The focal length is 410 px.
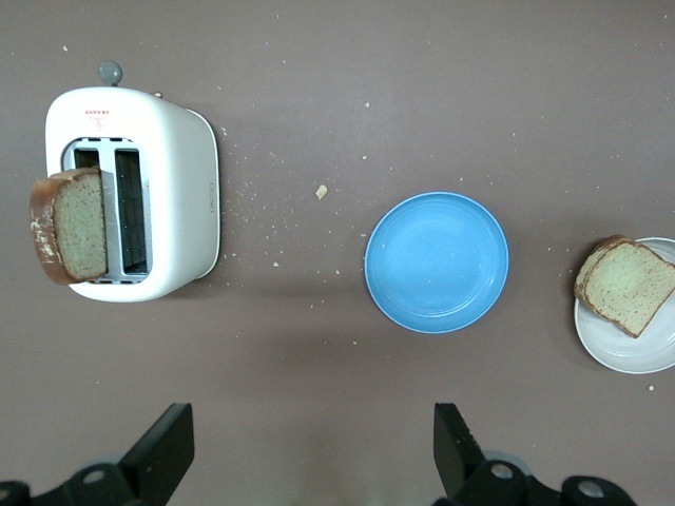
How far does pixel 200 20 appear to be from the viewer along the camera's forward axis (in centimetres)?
53.3

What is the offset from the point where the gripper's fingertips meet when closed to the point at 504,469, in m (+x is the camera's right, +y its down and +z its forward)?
(0.052, -0.008, -0.061)

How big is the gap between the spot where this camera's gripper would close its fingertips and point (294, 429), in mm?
511

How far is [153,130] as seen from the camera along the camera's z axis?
1.325 feet

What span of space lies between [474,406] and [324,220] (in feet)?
1.186

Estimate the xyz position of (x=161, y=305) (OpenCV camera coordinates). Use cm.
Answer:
(-26.3, 7.0, 59.8)

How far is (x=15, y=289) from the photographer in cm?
59.5

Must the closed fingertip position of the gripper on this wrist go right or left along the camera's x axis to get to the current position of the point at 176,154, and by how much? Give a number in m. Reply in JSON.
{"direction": "left", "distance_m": 0.161}

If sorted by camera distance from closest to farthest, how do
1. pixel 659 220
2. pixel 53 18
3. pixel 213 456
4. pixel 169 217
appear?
pixel 169 217 → pixel 53 18 → pixel 659 220 → pixel 213 456

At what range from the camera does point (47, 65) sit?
54.4 centimetres

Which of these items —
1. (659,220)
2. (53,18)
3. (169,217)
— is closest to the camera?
(169,217)

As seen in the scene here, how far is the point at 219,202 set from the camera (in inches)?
22.54

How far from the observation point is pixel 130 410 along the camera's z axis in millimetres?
626

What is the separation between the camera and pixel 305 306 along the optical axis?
59.7 centimetres

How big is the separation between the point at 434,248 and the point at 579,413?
1.141ft

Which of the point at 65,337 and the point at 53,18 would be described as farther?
the point at 65,337

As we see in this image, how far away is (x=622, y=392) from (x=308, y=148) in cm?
59.4

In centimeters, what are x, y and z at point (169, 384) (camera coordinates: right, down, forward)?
(-26.1, 19.3, 61.9)

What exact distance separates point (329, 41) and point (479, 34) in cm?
19.7

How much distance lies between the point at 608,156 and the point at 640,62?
0.124 metres

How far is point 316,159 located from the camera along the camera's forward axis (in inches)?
22.13

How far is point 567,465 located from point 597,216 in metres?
0.388

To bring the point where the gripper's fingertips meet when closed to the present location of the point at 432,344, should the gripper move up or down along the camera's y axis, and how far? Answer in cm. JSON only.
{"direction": "down", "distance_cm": 6.6}

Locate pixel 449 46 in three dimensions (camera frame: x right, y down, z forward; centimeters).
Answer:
(14.4, -27.8, 53.6)

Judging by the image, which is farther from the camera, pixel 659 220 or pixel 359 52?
pixel 659 220

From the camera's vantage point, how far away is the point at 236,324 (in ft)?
1.976

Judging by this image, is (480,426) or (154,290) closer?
(154,290)
